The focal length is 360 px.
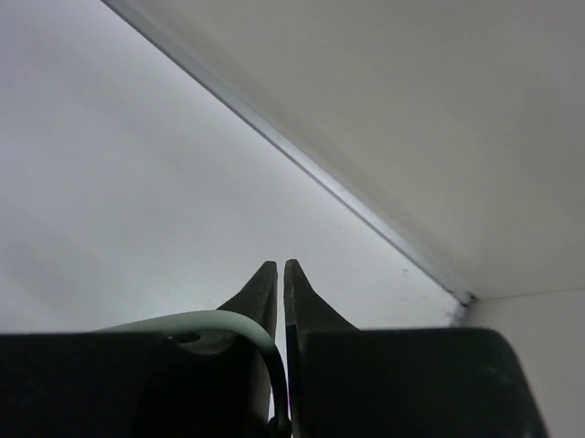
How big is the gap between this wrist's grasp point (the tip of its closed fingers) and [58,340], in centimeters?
11.7

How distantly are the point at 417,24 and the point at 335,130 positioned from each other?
190mm

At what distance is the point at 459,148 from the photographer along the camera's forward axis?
1.401 ft

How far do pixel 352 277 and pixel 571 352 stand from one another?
285mm

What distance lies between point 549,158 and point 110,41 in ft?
1.859

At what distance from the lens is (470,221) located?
506 mm

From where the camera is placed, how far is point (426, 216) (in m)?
0.549

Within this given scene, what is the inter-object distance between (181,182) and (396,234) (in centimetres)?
34.1

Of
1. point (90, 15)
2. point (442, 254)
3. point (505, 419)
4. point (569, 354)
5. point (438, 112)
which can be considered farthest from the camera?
point (442, 254)

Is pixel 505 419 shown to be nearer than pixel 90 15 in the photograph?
Yes

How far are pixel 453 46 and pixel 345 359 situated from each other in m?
0.391

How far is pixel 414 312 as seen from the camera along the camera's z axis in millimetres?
552

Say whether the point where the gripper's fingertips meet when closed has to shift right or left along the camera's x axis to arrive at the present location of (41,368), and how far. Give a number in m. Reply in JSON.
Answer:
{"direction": "left", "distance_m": 0.017}

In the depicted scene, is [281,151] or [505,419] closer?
[505,419]

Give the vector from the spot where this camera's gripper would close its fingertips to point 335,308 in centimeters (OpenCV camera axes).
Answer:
(6.3, 10.2, 35.3)

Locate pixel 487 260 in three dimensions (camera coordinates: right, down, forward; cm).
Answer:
(29.4, 5.9, 54.6)

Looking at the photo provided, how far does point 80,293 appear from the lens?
0.388m

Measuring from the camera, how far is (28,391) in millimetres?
31

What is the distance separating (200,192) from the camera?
0.477m

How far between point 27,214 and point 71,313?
4.71 inches

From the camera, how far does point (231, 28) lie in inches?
18.79

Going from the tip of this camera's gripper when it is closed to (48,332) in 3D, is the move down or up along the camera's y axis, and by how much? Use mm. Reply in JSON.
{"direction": "down", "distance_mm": 94}

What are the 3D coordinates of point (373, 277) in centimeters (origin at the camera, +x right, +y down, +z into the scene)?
(11.9, 8.4, 54.2)

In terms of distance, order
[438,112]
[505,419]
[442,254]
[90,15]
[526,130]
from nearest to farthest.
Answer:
[505,419] < [526,130] < [438,112] < [90,15] < [442,254]

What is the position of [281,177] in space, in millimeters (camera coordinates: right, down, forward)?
(-18, -65, 534)

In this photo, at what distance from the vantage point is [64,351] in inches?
1.29

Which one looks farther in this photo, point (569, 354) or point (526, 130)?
point (569, 354)
